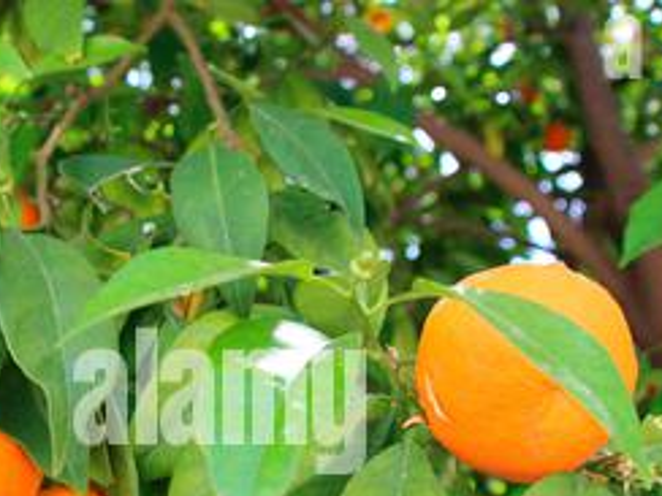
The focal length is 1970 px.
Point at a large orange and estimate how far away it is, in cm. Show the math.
Location: (508, 383)
Endpoints: (465, 462), (573, 272)
Size in pixels = √((573 - 465)² + (462 - 272)²) = 219 px
True size ≈ 7.0 cm
Depth = focal length × true size / size in pixels = 1970 × 7.0 / 219 = 63.0 cm
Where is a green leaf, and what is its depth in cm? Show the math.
Location: (44, 334)
Endpoints: (31, 234), (80, 486)
Size in pixels = √((80 - 31)² + (486 - 234)²) = 257 px
True size ≈ 8.7 cm
Depth = focal length × true size / size in pixels = 1970 × 8.7 / 257 = 66.7 cm
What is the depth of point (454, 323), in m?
0.633
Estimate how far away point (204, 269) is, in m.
0.581
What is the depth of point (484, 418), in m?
0.633
